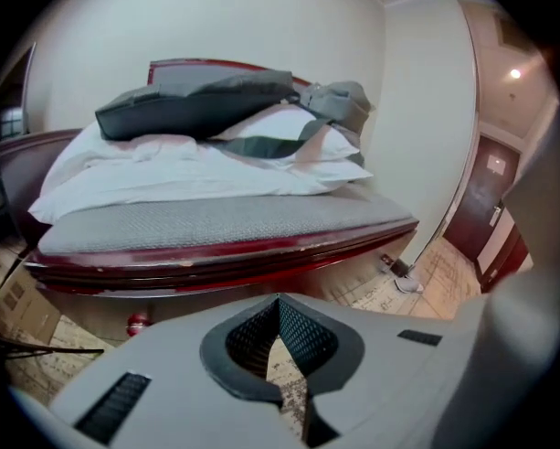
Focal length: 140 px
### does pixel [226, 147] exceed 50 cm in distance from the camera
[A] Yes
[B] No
B

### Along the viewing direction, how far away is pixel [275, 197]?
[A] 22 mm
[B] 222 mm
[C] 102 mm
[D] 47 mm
B

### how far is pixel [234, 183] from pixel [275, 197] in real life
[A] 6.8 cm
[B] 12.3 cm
A

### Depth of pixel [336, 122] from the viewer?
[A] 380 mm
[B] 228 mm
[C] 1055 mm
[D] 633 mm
A

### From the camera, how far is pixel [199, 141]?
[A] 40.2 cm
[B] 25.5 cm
B

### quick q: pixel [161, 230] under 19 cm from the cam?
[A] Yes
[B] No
A

